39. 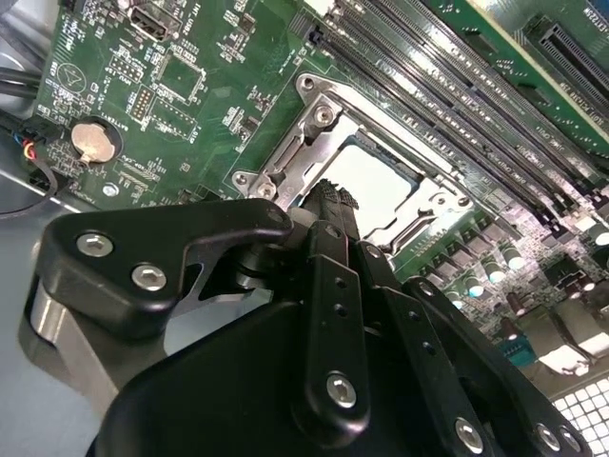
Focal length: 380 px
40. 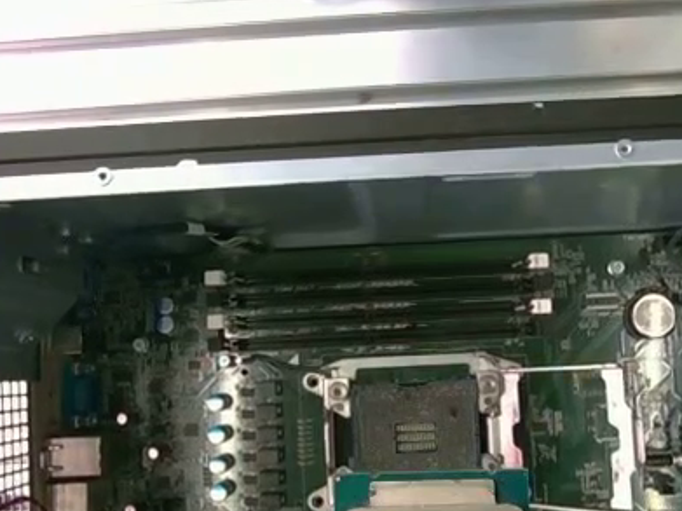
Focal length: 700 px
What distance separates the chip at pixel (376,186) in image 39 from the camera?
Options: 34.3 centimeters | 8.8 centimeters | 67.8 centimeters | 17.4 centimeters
17.4 centimeters
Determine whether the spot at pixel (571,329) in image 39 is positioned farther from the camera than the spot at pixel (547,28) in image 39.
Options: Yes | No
Yes
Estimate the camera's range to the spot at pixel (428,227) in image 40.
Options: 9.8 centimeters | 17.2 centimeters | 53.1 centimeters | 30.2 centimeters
30.2 centimeters
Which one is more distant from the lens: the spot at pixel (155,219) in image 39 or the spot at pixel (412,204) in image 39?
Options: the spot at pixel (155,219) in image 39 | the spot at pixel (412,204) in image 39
the spot at pixel (412,204) in image 39
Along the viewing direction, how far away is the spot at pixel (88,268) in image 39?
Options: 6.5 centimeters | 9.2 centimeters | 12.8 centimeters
6.5 centimeters
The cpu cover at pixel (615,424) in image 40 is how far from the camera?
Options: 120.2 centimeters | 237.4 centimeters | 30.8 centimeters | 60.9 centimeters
30.8 centimeters
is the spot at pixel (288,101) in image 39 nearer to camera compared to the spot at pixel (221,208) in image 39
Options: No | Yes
No
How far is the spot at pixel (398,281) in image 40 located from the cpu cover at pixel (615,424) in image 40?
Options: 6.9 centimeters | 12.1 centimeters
12.1 centimeters
